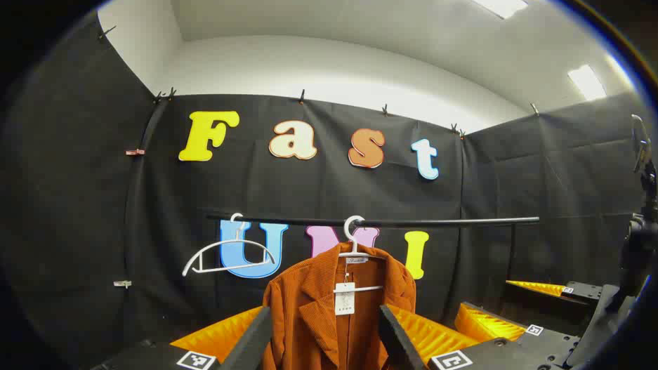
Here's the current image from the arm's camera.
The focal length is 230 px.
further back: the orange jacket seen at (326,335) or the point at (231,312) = point at (231,312)
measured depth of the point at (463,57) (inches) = 64.6
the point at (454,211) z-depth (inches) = 42.4
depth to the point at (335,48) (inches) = 72.6
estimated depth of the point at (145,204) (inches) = 32.7
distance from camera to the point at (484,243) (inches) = 36.4
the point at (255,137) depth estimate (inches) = 41.5
